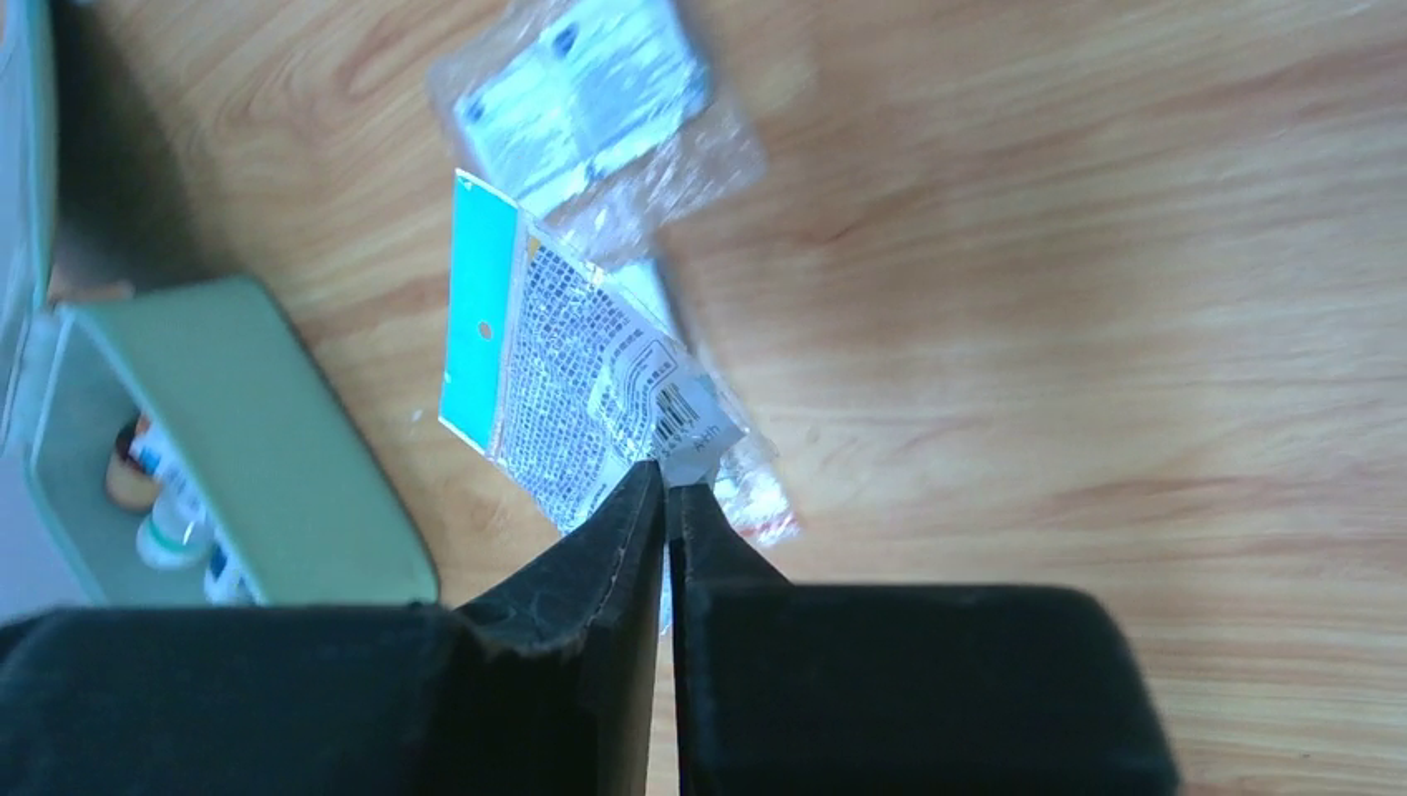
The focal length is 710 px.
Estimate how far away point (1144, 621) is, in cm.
19.7
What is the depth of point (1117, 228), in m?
0.17
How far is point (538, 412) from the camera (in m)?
0.17
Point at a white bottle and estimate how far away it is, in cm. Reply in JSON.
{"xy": [173, 531], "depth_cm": 45.2}
